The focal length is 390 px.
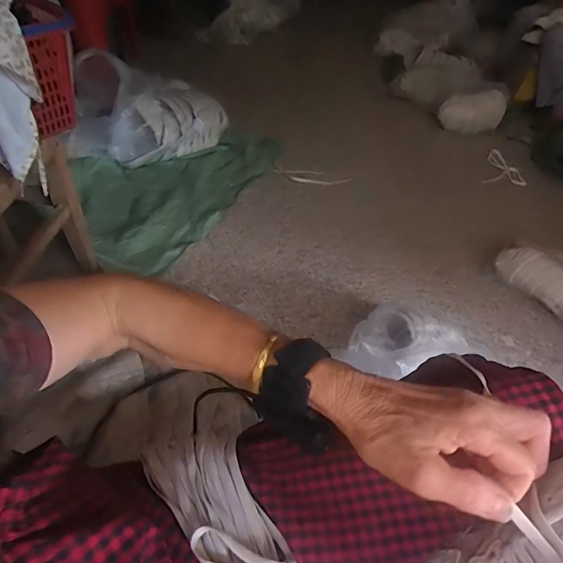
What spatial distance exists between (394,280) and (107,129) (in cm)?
95.7

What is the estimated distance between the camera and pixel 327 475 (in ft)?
1.07

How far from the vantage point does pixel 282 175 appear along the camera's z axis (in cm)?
132.4

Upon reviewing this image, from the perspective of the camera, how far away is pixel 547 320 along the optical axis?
1.08 metres

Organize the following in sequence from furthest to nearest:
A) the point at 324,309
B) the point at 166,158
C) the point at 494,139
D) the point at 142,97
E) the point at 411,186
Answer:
the point at 494,139 → the point at 411,186 → the point at 166,158 → the point at 142,97 → the point at 324,309

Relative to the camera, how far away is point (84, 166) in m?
1.13

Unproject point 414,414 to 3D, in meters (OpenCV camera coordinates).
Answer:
(0.085, 0.085, 0.251)

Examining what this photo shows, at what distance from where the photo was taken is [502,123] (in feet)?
5.87

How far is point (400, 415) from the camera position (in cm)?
25.2

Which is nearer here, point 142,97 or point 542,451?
point 542,451

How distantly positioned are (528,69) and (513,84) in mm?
83

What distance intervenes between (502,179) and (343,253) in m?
0.87

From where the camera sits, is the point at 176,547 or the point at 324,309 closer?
the point at 176,547

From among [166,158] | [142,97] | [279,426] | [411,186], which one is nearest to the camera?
[279,426]

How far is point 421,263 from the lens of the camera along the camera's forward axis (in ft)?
3.84

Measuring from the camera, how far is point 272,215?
1.22 metres

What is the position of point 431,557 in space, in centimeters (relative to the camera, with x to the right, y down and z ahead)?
(11.5, 21.1, 29.9)

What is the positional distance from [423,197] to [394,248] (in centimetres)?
33.9

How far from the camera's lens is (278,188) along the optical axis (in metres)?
1.30

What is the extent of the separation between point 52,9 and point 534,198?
61.88 inches

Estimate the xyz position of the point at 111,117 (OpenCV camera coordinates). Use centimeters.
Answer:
(-49.6, -48.0, 114.3)

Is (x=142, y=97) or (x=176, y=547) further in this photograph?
(x=142, y=97)

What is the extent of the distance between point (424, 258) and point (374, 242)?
6.27 inches
